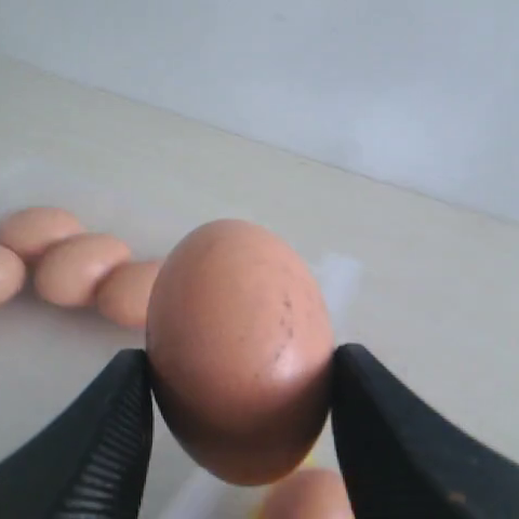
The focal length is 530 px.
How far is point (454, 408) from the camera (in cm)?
30.0
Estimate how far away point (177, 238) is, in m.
0.40
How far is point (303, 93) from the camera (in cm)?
47.9
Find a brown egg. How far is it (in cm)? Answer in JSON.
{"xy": [240, 335], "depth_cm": 9.8}
